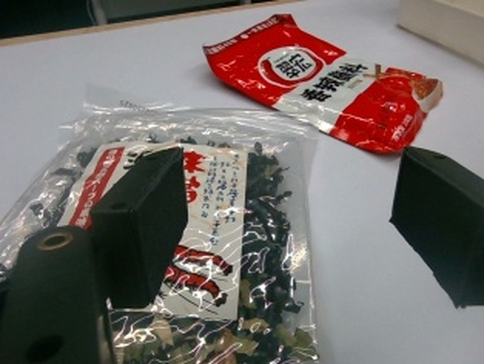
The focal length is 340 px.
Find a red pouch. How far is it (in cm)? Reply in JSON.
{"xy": [366, 104], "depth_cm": 29.3}
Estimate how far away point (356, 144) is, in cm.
27.2
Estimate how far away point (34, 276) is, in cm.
6.0
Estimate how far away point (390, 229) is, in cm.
21.4
